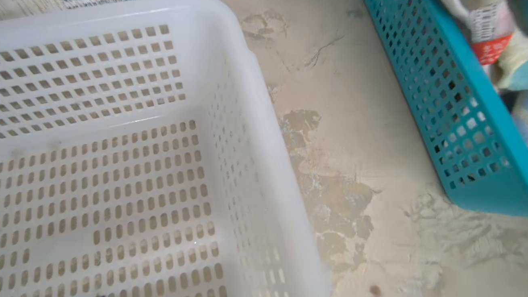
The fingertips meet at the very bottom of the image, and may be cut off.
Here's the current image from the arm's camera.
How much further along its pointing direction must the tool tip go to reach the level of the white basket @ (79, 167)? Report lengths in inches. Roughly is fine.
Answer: 6in.
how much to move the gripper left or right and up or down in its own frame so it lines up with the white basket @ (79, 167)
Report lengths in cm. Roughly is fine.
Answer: 15cm to the left, then 6cm down.
